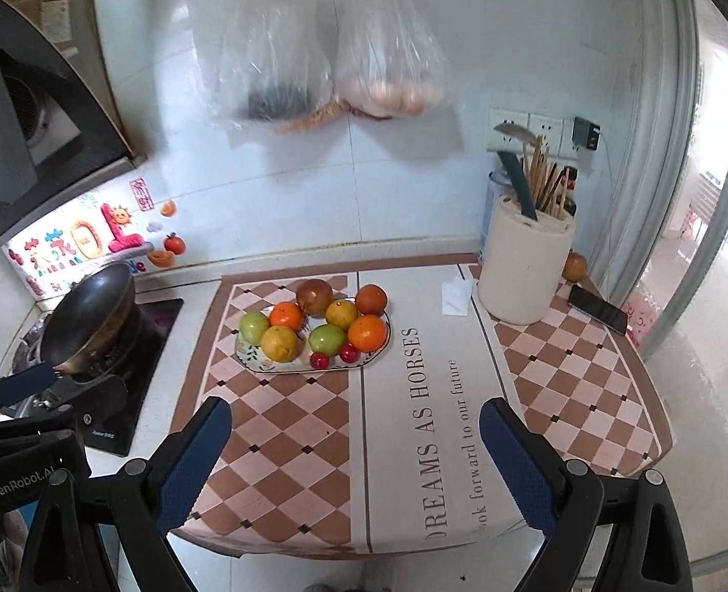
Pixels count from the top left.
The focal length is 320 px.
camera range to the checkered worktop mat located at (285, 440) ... 43.4 cm
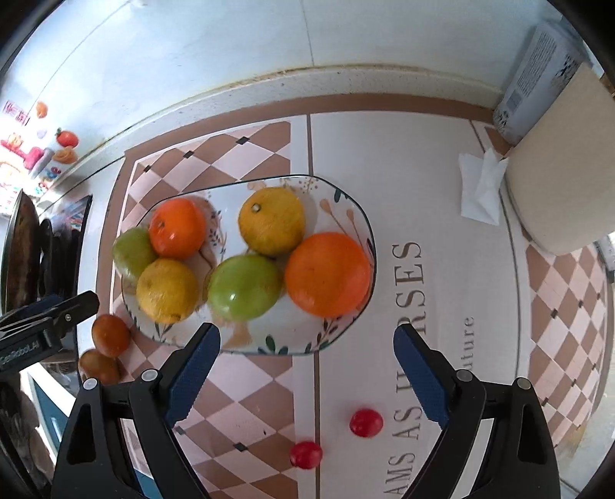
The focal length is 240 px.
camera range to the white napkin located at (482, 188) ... 19.0 cm
